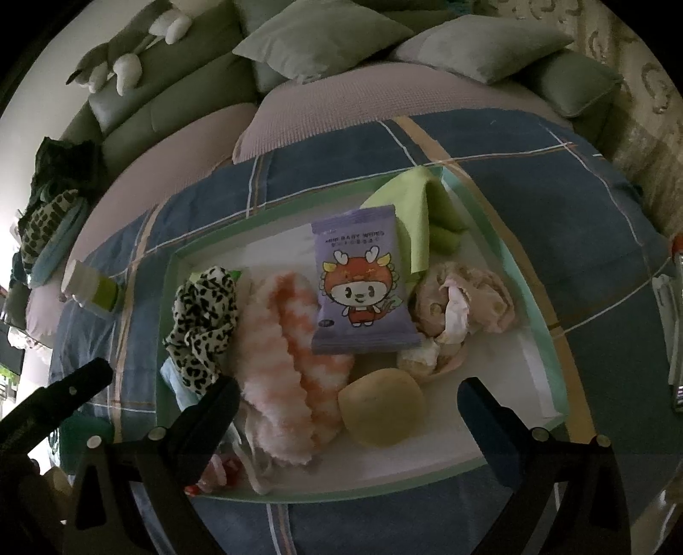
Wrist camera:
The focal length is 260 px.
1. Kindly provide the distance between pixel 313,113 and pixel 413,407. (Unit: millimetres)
506
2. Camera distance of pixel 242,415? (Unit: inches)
6
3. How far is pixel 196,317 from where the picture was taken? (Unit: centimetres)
15
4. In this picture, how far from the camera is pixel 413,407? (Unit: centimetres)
14
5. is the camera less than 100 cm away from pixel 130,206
yes
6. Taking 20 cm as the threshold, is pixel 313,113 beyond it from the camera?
yes
